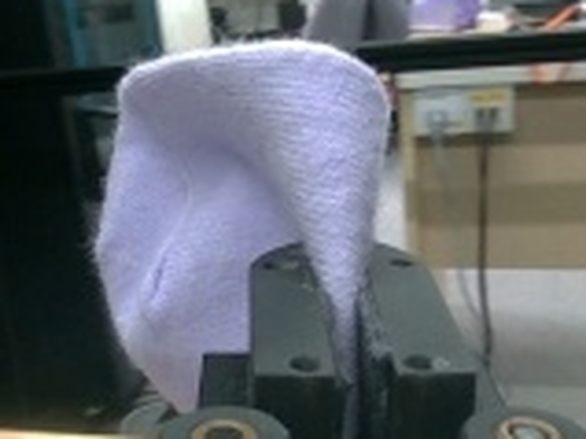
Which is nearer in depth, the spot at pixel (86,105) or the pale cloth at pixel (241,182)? the pale cloth at pixel (241,182)
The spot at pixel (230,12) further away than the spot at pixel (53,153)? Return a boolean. true
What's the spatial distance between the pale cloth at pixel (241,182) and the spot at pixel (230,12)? ~17 feet
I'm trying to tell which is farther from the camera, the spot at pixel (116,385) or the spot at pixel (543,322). the spot at pixel (543,322)
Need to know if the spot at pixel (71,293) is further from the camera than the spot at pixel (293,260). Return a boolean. true
